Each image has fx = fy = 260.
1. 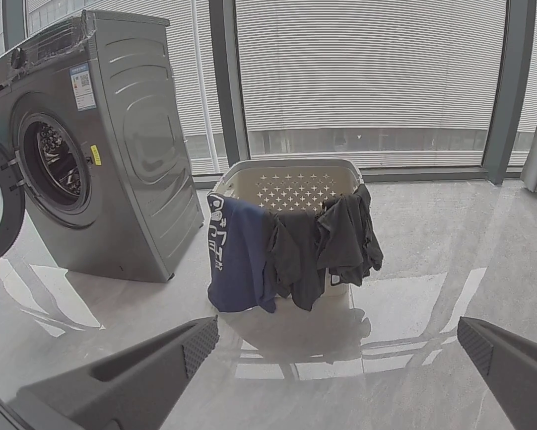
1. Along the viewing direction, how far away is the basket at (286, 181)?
approximately 82.7cm
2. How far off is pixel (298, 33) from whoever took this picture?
approximately 105.0cm
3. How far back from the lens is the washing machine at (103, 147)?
approximately 62.7cm
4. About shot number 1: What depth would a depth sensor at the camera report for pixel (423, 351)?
approximately 54.7cm
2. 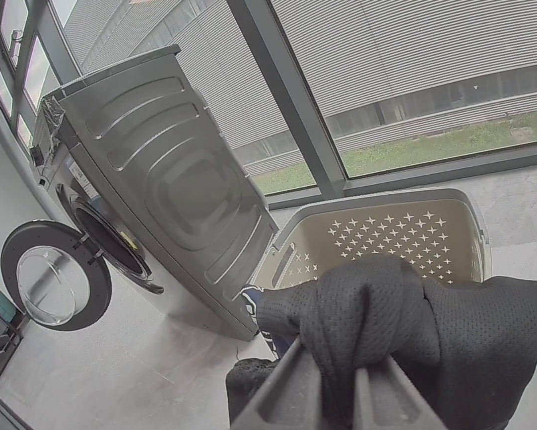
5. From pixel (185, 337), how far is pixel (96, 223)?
approximately 53.9cm
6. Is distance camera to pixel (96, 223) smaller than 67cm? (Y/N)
N
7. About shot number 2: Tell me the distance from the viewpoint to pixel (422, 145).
approximately 89.6cm
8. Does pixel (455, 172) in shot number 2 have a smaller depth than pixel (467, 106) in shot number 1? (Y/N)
Y
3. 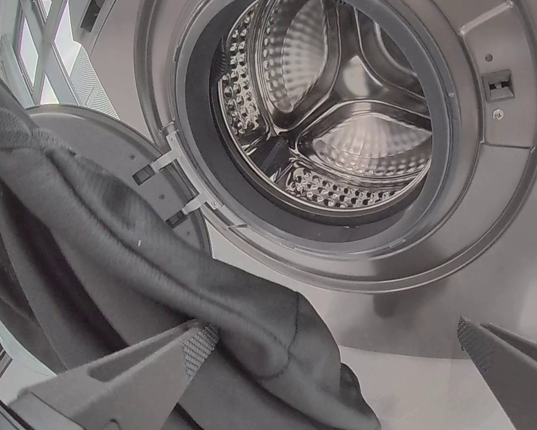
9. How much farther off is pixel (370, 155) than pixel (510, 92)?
approximately 38.6cm
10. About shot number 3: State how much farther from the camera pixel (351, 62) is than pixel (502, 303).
approximately 18.1cm
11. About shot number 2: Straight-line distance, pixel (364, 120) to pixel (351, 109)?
approximately 7.1cm
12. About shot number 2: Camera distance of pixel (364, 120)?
approximately 94.7cm
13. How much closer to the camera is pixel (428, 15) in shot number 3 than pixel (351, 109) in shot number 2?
82.1cm
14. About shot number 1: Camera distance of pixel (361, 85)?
approximately 113.5cm
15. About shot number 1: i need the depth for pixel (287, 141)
approximately 136.5cm
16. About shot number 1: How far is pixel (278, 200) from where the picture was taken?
approximately 87.3cm
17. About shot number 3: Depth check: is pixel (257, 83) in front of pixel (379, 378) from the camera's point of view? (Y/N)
N
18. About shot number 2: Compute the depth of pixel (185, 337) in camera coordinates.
approximately 99.8cm
